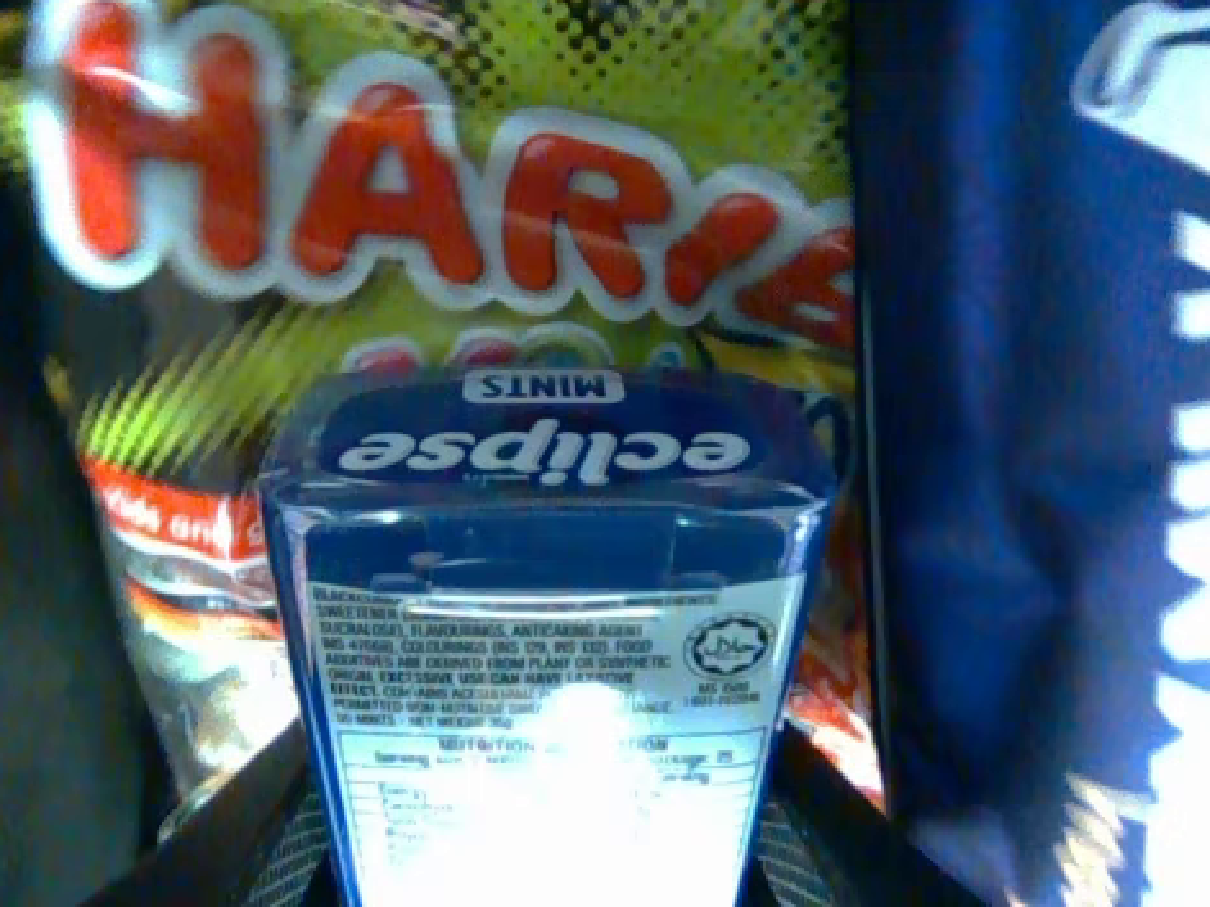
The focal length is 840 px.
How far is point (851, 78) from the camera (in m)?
0.06
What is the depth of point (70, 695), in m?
0.08
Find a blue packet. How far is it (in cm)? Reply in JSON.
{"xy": [545, 525], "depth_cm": 5.5}
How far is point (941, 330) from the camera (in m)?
0.06
